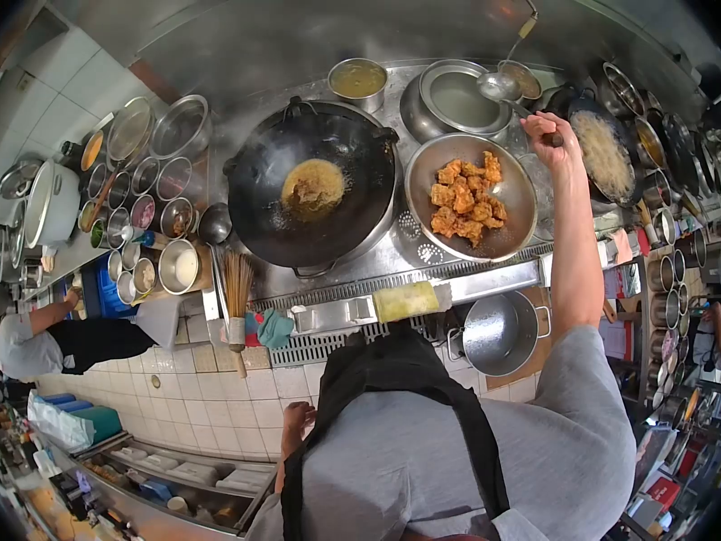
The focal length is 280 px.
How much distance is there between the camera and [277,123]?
697 millimetres

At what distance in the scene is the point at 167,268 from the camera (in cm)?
72.8

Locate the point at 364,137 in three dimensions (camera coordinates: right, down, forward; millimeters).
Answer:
(12, -367, 707)

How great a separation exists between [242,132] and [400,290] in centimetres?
79.5

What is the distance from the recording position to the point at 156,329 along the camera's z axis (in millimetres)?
1163

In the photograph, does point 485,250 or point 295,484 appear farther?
point 485,250

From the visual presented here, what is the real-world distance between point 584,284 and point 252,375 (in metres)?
1.688

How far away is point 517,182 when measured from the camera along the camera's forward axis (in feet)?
2.209

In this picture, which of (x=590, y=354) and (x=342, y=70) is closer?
(x=590, y=354)

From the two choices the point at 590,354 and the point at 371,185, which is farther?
the point at 371,185

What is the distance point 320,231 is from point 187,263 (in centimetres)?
46.3

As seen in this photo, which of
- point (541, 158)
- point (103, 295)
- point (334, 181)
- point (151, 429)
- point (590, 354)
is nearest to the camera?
point (590, 354)

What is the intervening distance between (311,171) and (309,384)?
1194 millimetres

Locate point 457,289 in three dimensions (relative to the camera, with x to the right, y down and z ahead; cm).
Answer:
(27.2, 5.2, 74.3)

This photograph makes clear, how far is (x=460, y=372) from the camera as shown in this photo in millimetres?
1517

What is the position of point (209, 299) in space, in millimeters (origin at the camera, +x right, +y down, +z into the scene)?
(-479, 93, 787)

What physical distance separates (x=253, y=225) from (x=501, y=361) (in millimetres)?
942

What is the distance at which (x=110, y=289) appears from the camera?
3.417 feet

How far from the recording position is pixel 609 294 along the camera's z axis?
3.233ft

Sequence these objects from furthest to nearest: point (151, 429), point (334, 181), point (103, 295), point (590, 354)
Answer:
point (151, 429) → point (103, 295) → point (334, 181) → point (590, 354)

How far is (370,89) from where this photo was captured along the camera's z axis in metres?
0.750

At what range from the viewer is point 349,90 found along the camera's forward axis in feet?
2.502

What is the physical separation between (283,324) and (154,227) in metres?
0.551
